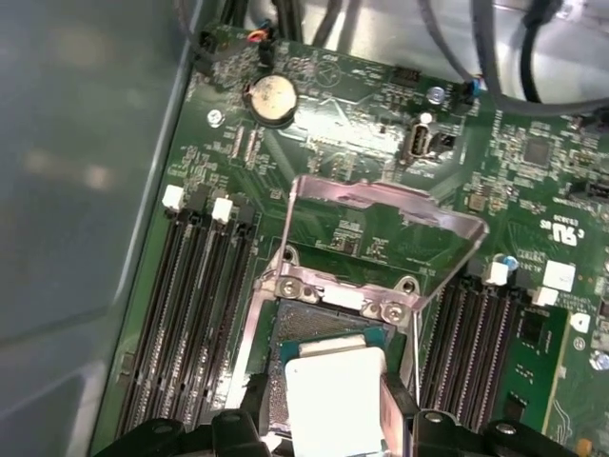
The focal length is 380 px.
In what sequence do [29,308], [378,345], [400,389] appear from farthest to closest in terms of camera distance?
[378,345]
[400,389]
[29,308]

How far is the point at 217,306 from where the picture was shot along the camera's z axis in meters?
0.165

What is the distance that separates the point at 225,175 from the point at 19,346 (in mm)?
97

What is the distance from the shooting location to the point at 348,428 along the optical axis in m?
0.154

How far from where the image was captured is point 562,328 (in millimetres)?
138

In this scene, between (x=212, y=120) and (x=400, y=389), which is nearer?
(x=400, y=389)

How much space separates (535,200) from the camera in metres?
0.171

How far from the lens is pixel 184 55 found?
0.165m

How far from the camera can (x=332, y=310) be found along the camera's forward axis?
6.42 inches

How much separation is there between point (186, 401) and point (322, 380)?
0.061 metres

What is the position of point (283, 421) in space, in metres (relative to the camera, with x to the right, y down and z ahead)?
(-0.008, 0.081, 0.162)

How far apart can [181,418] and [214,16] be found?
0.605 ft

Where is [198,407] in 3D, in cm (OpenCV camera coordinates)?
(-4.5, 7.6, 16.3)

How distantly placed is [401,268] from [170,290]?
0.335 ft

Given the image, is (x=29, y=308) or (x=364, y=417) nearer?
(x=29, y=308)

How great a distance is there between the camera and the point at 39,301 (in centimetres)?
11.0

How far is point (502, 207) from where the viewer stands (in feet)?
0.560
